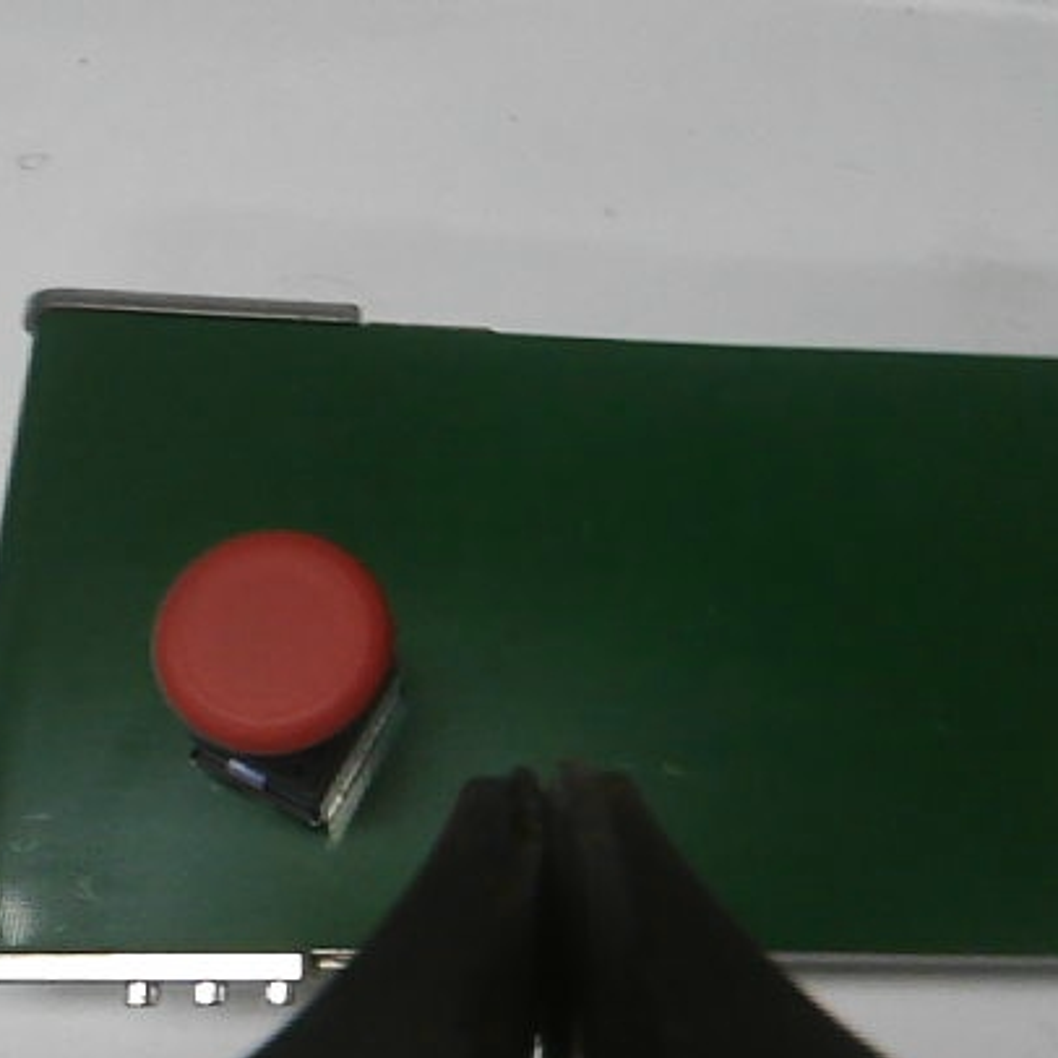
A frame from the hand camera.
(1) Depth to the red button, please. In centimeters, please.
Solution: 22.2 cm.
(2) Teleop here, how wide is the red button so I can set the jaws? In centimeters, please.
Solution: 4.1 cm.
